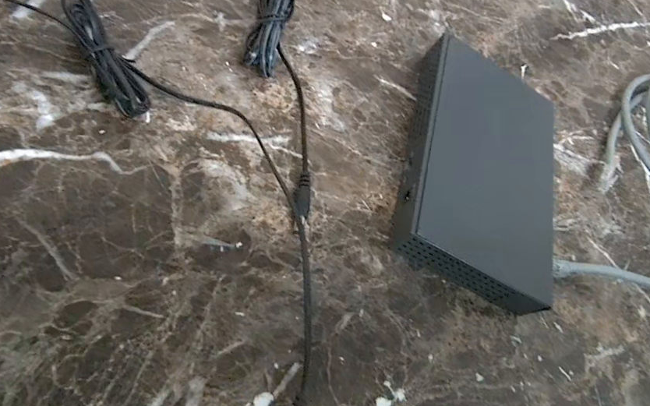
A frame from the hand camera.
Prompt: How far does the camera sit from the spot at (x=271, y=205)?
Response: Around 28.2 centimeters.

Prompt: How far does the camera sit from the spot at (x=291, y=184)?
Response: Around 29.3 centimeters.

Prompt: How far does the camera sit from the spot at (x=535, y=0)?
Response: Around 49.4 centimeters.

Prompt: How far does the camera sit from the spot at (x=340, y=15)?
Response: Around 36.1 centimeters.

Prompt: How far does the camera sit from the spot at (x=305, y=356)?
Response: Around 26.0 centimeters.

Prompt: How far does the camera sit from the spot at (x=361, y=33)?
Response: Around 36.3 centimeters.

